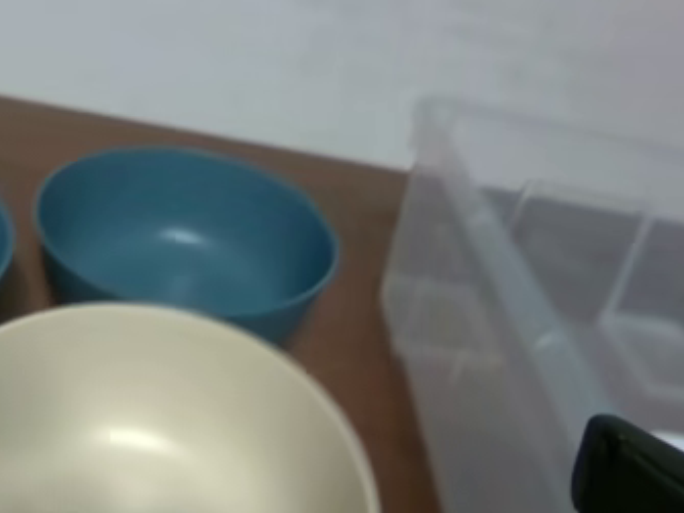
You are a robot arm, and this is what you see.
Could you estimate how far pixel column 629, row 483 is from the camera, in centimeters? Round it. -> 9cm
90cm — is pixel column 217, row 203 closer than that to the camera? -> Yes
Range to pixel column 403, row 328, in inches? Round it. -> 16in
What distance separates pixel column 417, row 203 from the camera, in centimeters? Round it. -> 41cm
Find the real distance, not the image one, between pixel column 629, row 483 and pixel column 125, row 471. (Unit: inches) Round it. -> 10in
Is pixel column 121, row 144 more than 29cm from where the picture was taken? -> Yes
